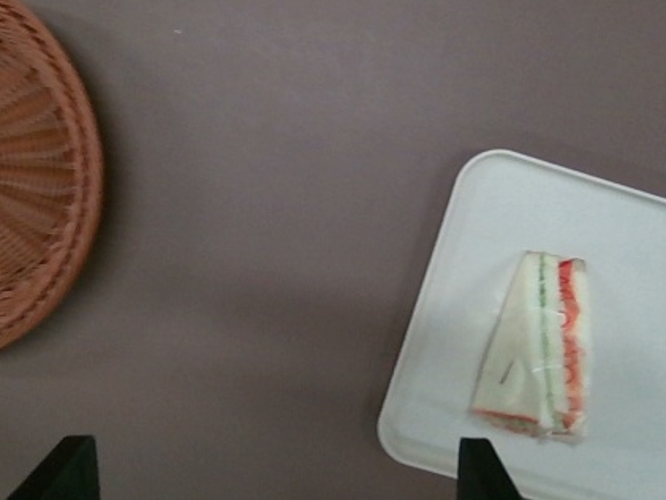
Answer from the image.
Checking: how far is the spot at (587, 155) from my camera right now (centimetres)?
Close to 48 centimetres.
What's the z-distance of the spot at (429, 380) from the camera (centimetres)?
I'd estimate 50 centimetres.
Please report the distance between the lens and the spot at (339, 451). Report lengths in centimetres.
It's roughly 51 centimetres from the lens.
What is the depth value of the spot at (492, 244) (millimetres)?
486 millimetres.
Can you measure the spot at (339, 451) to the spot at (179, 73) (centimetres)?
Looks like 33 centimetres.
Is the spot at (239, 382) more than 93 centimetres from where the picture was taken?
No
